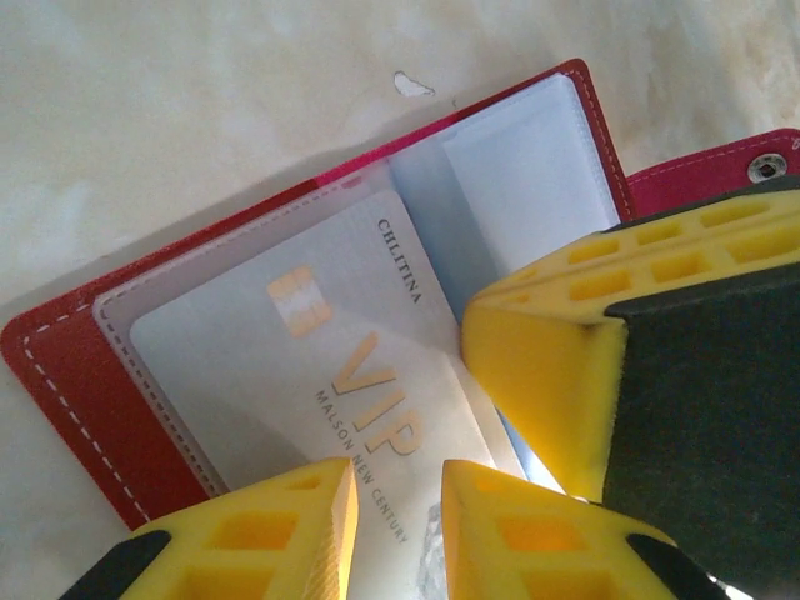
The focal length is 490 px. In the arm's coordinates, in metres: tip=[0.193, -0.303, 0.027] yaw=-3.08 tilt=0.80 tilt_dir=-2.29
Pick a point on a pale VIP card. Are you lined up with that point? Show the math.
Pale VIP card: at (313, 363)
Spot straight below the gripper: (371, 473)
Gap right in the picture ≈ -0.014 m
Gap up in the picture ≈ 0.023 m
Picture right, in the arm's axes = (cos(yaw), sin(yaw)) = (cos(-3.08), sin(-3.08)) = (-0.998, -0.062)
Picture up, in the arm's axes = (-sin(yaw), cos(yaw)) = (0.062, -0.998)
Move = gap right × picture right + gap up × picture up = -0.014 × (-0.998, -0.062) + 0.023 × (0.062, -0.998) = (0.015, -0.022) m
New position = tip + move = (0.193, -0.303) + (0.015, -0.022) = (0.208, -0.325) m
Distance to move = √(0.015² + (-0.022)²) = 0.027 m
Lined up (within 0.02 m)? 0.027 ≥ 0.02, so no
